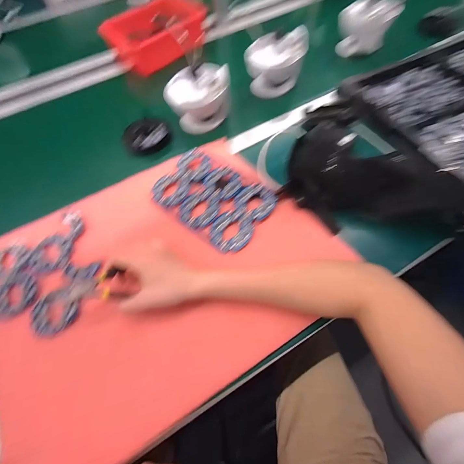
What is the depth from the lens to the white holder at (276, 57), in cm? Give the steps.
Edges: (275, 31), (275, 98)
Real size across the line of sight ≈ 15.6 cm
Size in the image = 98 - 31 = 67 px
Focal length ≈ 230 px
Distance from the camera = focal length × real size / size in the image = 230 × 15.6 / 67 = 53.6 cm
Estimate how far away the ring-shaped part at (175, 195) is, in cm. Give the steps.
Edges: (152, 190), (189, 190)
Real size across the line of sight ≈ 6.8 cm
Size in the image = 189 - 152 = 37 px
Distance from the camera = focal length × real size / size in the image = 230 × 6.8 / 37 = 42.3 cm
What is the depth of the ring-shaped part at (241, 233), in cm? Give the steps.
Edges: (208, 233), (253, 232)
Real size across the line of sight ≈ 7.3 cm
Size in the image = √((253 - 208)² + (233 - 232)²) = 45 px
Distance from the camera = focal length × real size / size in the image = 230 × 7.3 / 45 = 37.3 cm
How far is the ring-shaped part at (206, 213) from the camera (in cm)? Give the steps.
Edges: (179, 210), (220, 210)
Real size across the line of sight ≈ 7.0 cm
Size in the image = 220 - 179 = 41 px
Distance from the camera = focal length × real size / size in the image = 230 × 7.0 / 41 = 39.3 cm
